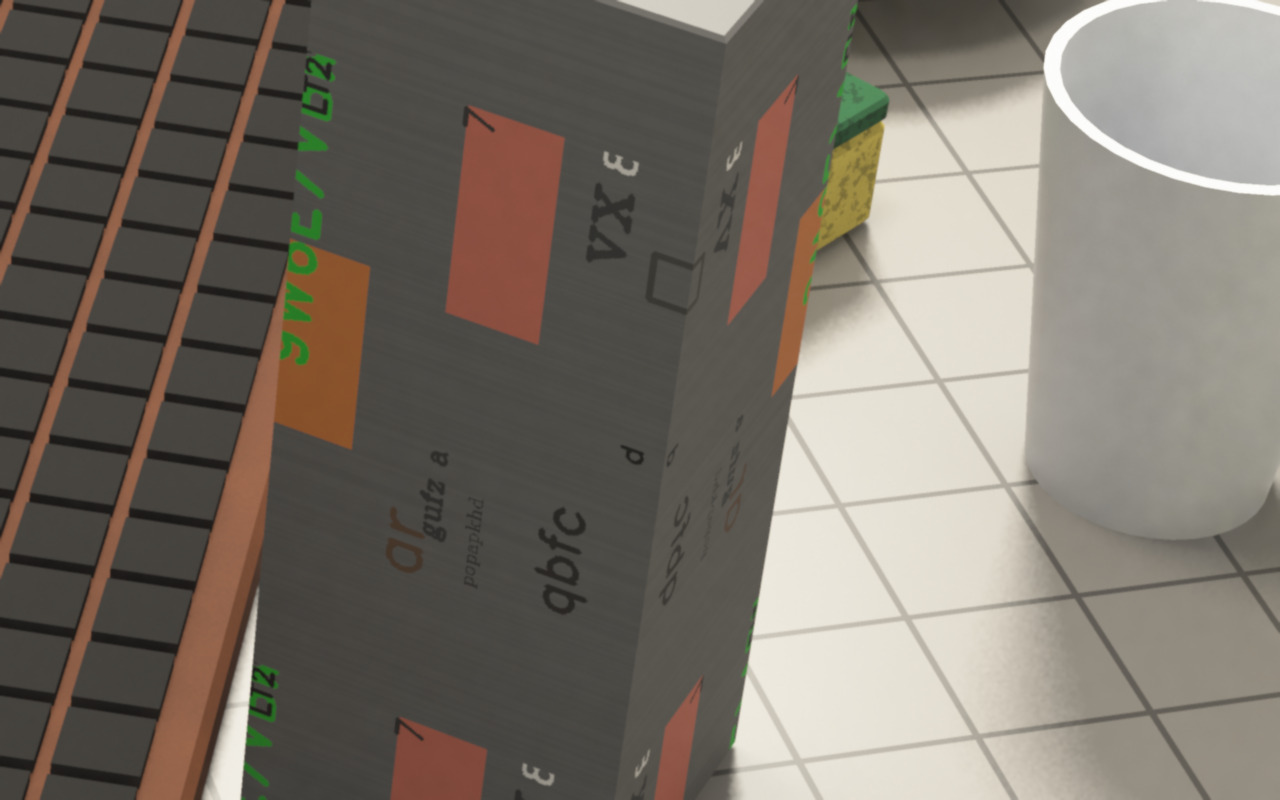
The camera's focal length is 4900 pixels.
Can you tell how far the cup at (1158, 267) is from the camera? The distance between the lens and the cup at (1158, 267) is 93.8 cm.
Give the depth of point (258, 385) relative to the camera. By my estimate, point (258, 385) is 96.7 cm from the camera.
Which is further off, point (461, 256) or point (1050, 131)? Of point (461, 256) and point (1050, 131), the one farther from the camera is point (1050, 131).
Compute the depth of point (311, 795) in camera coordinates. In this image, the depth of point (311, 795) is roughly 87.4 cm.
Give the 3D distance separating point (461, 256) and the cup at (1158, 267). distance from point (461, 256) to the cup at (1158, 267) is roughly 19.0 cm
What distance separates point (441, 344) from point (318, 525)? As the crow flies, point (441, 344) to point (318, 525) is 4.9 cm.
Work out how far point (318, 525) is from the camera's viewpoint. The z-distance from the camera to point (318, 525) is 84.1 cm.
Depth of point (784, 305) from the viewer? The scene depth at point (784, 305) is 84.2 cm.
